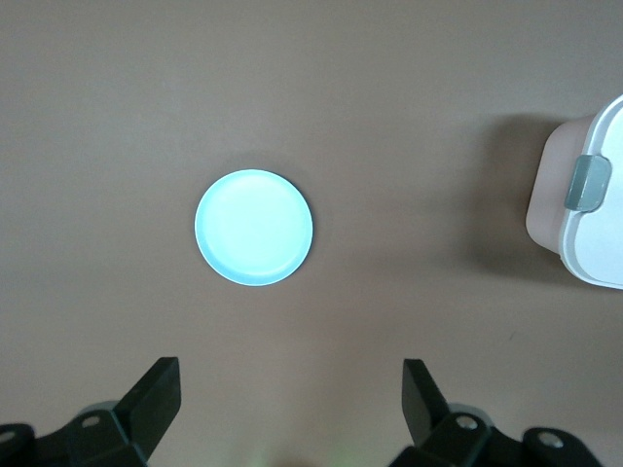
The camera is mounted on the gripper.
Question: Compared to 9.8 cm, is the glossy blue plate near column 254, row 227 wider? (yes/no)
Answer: yes

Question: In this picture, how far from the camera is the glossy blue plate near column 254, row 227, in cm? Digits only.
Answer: 60.9

